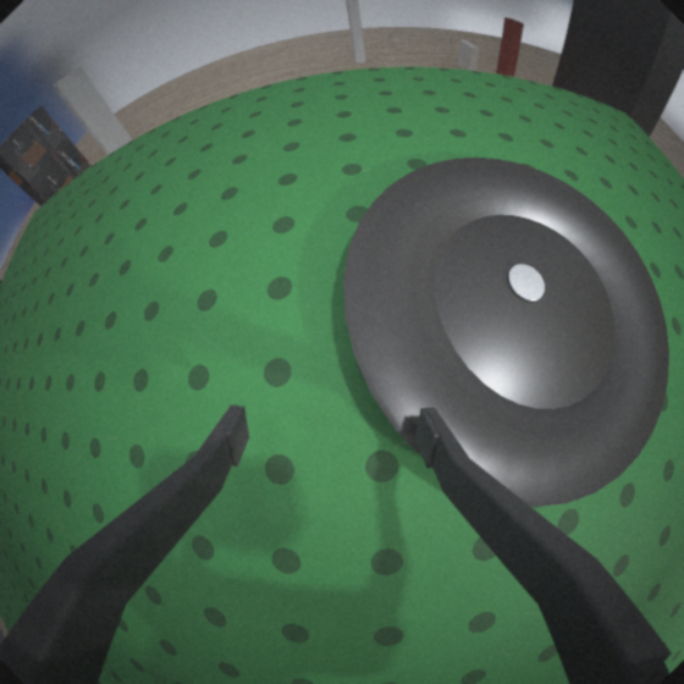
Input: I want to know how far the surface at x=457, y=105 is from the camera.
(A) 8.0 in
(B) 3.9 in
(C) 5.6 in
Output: A
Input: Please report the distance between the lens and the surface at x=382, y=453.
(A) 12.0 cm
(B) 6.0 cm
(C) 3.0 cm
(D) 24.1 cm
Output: A
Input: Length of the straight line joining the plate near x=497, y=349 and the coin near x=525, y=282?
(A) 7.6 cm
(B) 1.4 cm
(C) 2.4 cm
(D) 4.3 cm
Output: D
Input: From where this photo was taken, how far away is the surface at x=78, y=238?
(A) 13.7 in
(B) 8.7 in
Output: B
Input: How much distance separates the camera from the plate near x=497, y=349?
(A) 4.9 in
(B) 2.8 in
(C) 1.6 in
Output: A
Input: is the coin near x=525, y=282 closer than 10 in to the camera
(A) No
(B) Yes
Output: B
